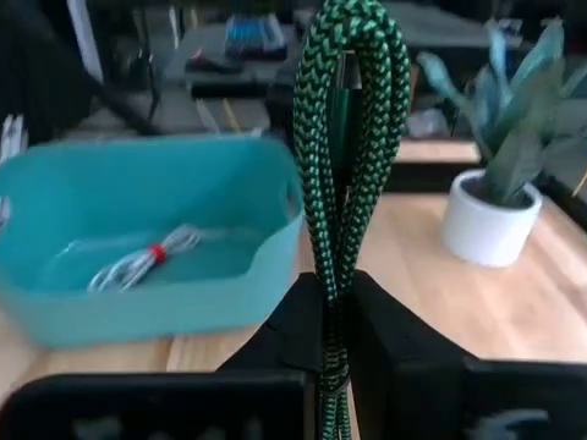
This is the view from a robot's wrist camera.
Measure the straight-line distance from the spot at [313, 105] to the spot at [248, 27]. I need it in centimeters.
That's roughly 115.8cm.

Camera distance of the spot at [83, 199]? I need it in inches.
16.0in.

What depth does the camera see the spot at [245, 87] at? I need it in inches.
The spot at [245, 87] sits about 31.7in away.

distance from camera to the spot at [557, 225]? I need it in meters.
0.519m from the camera.

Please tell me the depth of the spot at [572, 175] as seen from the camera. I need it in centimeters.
The spot at [572, 175] sits about 241.4cm away.

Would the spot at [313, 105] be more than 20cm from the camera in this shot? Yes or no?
No

